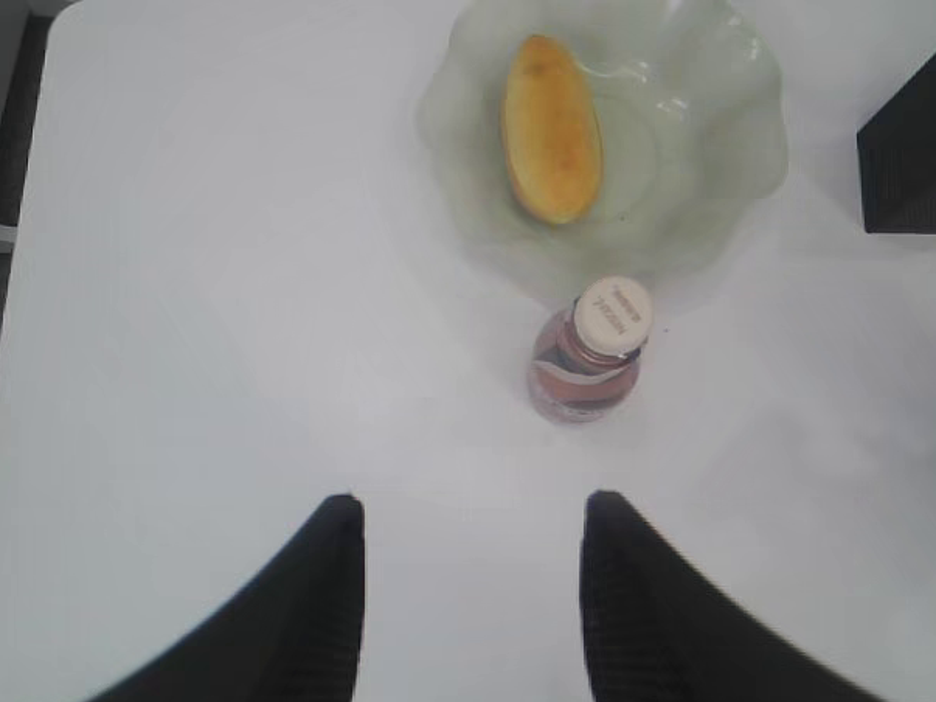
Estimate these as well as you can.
tool-frame move to the pen holder @ (x=911, y=156): Right by 0.256 m, up by 0.016 m and forward by 0.355 m.
finger-to-coffee @ (x=590, y=350) gap: 0.215 m.
